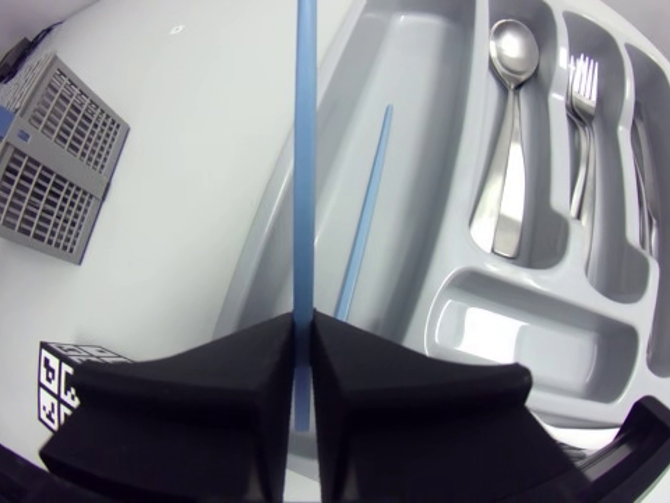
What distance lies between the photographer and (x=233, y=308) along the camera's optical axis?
142 mm

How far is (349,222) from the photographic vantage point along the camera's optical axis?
0.185 m

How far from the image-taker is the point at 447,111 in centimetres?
19.6

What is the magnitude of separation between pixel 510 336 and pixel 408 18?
264 mm

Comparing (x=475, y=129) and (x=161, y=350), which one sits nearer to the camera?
(x=475, y=129)

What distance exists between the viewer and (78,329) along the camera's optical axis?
0.197m

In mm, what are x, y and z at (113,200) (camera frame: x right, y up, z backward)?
(-189, 42, -222)

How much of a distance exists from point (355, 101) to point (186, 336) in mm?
190

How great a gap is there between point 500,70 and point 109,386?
0.265 m

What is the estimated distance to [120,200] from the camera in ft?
0.725

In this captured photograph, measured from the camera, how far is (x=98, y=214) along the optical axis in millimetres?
221

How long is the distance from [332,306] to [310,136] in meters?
0.113

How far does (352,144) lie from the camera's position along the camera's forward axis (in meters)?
0.197

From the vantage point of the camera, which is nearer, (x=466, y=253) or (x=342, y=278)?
(x=466, y=253)

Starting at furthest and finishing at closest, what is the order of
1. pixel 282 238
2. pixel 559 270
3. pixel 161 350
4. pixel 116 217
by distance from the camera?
pixel 116 217, pixel 161 350, pixel 282 238, pixel 559 270

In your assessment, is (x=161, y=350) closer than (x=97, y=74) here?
Yes

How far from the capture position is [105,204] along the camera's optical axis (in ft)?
0.731

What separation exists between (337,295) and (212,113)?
0.177 m

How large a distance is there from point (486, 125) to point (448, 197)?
9.6 cm

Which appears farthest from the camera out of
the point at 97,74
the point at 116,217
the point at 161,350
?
the point at 97,74

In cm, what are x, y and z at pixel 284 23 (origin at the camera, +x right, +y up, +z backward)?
(-4.5, 22.3, -24.9)

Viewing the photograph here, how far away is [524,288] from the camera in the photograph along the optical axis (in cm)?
12.2

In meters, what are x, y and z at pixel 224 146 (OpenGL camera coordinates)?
(-0.082, 0.078, -0.217)
